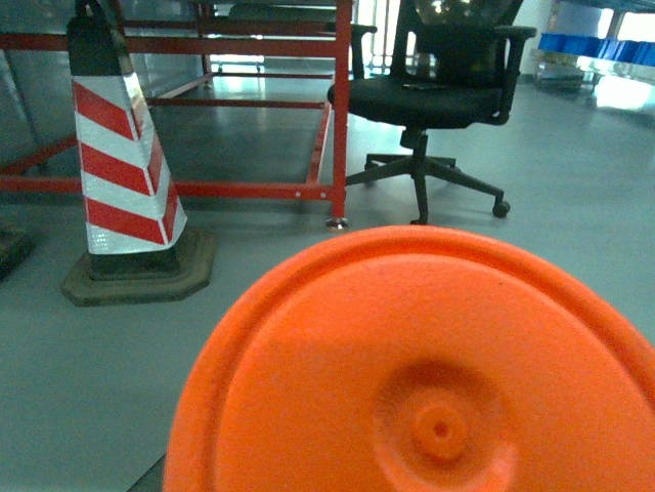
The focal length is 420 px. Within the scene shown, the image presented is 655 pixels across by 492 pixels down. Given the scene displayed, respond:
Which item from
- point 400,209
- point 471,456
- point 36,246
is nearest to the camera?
point 471,456

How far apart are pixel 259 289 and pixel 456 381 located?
0.04 meters

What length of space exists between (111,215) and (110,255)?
0.356 ft

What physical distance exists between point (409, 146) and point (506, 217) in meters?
0.45

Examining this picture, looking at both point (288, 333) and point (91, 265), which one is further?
point (91, 265)

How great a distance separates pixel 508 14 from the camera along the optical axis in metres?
1.37

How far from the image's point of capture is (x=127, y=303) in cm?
104.6

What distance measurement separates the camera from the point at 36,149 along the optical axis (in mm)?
1793

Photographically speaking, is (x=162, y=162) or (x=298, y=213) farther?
(x=298, y=213)

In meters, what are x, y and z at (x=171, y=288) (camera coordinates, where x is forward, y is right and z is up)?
(1.063, -0.419, -0.084)

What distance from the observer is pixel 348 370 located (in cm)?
7.7

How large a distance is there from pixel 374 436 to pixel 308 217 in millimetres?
1444

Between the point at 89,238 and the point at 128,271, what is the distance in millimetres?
122

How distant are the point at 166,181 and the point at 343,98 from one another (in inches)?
21.39

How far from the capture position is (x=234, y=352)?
7.9 centimetres

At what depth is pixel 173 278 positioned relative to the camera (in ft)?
3.60

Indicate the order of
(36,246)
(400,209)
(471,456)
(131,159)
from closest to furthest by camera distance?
(471,456) < (131,159) < (36,246) < (400,209)

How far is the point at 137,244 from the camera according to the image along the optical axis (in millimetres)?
1055

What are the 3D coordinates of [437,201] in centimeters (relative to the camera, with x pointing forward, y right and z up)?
(165.8, 41.0, 21.7)

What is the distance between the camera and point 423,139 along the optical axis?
5.048ft

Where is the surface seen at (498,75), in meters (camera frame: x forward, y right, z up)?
(1.439, 0.573, 0.631)

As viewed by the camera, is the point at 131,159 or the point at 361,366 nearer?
the point at 361,366

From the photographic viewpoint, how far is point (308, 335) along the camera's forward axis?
7.9 cm
